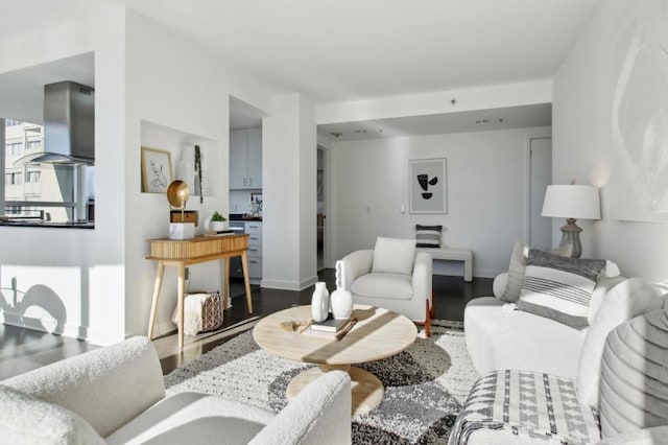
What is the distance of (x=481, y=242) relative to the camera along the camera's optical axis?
20.1 feet

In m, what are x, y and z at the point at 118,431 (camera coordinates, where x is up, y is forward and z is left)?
(-0.63, 1.12, 0.65)

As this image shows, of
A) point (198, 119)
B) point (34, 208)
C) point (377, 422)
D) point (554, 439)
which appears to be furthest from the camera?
point (34, 208)

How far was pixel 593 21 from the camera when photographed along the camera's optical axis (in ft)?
9.93

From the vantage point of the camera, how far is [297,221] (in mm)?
5023

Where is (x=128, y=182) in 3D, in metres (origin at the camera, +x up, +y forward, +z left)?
(0.32, 2.92, 1.62)

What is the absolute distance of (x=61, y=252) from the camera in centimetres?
321

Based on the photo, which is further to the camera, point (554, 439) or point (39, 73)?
point (39, 73)

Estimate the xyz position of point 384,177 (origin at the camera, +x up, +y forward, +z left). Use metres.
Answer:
(0.83, 6.73, -0.92)

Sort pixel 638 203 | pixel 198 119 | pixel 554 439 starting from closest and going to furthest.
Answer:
pixel 554 439 < pixel 638 203 < pixel 198 119

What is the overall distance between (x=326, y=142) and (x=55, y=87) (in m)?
4.01

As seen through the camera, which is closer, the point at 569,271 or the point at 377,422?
the point at 377,422

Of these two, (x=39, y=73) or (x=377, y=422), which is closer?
(x=377, y=422)

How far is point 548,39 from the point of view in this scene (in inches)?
136

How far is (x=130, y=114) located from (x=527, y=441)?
10.5 feet

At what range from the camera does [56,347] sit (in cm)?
291

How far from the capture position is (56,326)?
3.23 metres

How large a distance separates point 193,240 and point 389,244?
191 cm

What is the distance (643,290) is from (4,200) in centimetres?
663

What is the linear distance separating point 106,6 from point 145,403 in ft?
9.96

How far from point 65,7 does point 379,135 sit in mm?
4592

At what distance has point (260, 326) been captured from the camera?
2.20 m

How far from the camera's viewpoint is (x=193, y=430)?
1.09 metres
